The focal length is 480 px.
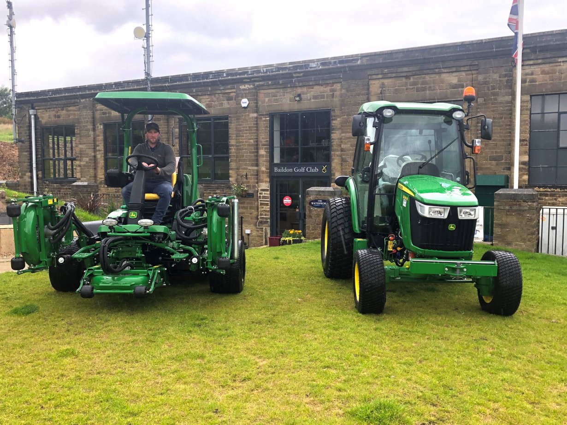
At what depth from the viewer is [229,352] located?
4.29 meters

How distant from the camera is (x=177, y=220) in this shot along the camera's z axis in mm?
5609

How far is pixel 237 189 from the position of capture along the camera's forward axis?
54.9 ft

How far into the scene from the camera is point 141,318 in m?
5.25

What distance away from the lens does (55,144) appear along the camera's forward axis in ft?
67.7

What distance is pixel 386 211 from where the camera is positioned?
6004 millimetres

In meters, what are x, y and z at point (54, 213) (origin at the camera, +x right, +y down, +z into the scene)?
(-2.81, 0.02, 5.86)

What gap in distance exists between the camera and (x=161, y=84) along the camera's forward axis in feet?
58.7

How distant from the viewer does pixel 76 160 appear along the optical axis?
1983 cm

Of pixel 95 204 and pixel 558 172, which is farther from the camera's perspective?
pixel 95 204

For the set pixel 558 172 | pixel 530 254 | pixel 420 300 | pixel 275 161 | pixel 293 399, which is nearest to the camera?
pixel 293 399

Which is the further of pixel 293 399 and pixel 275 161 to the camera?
pixel 275 161

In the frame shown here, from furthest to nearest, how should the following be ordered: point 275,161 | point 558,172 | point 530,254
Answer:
point 275,161
point 558,172
point 530,254

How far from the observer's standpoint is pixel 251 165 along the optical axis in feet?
54.9

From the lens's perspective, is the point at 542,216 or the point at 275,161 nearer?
the point at 542,216

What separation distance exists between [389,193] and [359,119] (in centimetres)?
99

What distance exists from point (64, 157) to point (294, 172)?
10.7 metres

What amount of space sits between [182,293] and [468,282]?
3622mm

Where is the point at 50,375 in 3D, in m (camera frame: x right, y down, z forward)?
(-1.83, 1.28, 3.74)

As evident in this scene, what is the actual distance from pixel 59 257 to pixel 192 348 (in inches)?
92.0

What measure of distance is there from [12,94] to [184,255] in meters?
20.3

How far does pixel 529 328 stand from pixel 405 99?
10451 mm

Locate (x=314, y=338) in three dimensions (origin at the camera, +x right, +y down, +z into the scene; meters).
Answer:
(0.30, 1.23, 4.65)
